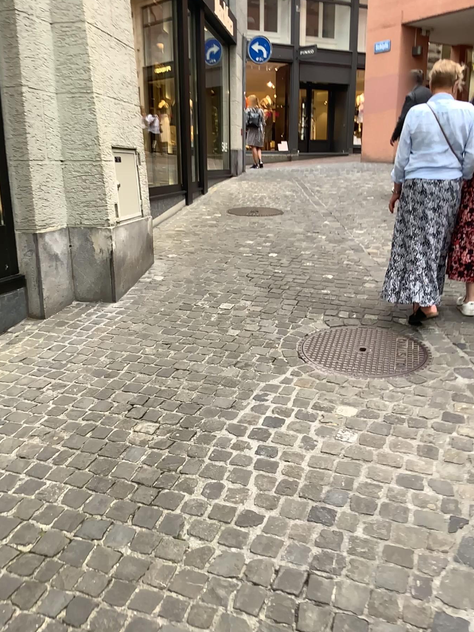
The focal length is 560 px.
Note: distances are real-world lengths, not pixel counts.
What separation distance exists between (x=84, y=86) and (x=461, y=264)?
275cm

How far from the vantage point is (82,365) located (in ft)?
10.2

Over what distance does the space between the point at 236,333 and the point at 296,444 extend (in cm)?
122

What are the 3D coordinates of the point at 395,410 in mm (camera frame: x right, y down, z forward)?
(715, 426, 2565)

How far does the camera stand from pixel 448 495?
79.8 inches

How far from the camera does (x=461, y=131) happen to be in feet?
10.6

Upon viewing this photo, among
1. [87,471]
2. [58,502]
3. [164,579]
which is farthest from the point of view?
[87,471]

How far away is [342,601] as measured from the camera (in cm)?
163

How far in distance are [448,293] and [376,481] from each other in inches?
83.1

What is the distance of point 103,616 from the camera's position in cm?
158

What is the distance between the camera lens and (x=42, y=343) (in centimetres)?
339

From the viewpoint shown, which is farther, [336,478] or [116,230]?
[116,230]

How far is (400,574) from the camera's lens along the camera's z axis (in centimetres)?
171

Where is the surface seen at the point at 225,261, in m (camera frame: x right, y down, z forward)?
(-0.10, -0.47, 4.89)

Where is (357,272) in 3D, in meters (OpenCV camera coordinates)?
(0.99, -0.36, 4.63)

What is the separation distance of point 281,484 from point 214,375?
0.94 m

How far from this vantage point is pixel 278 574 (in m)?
1.72

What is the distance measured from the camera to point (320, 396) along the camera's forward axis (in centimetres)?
270

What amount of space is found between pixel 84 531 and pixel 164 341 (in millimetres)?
1579

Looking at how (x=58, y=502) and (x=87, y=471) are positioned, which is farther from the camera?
(x=87, y=471)

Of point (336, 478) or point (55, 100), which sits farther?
point (55, 100)

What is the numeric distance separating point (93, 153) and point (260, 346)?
1858 millimetres

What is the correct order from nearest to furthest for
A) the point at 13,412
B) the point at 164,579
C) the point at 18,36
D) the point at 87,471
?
1. the point at 164,579
2. the point at 87,471
3. the point at 13,412
4. the point at 18,36
